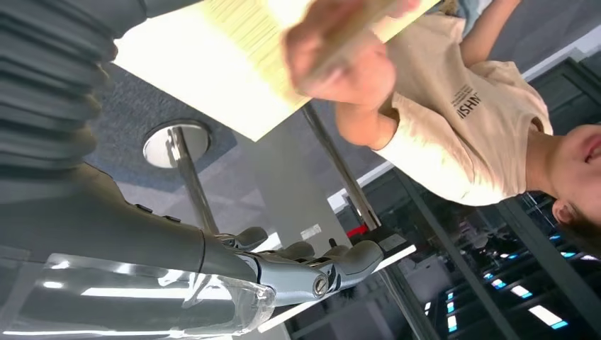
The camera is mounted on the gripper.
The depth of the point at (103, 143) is 1367 mm.
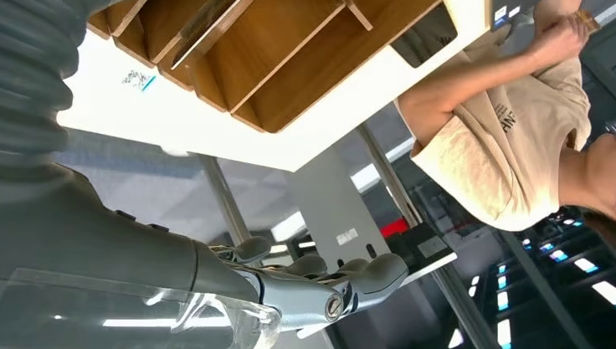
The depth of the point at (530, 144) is 649 mm.
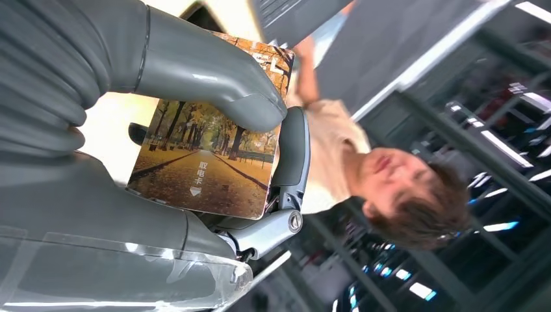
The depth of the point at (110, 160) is 532 mm.
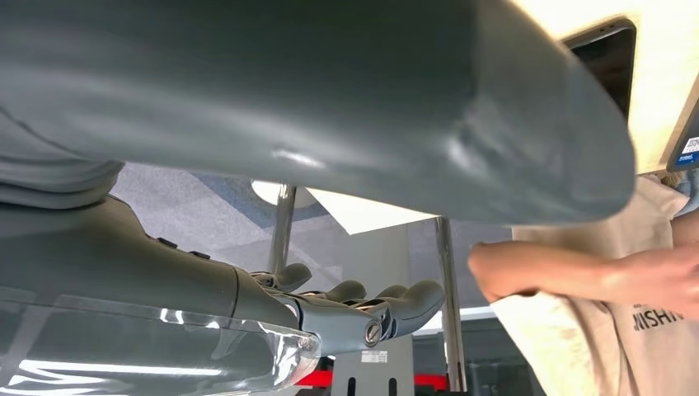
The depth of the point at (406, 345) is 858 mm.
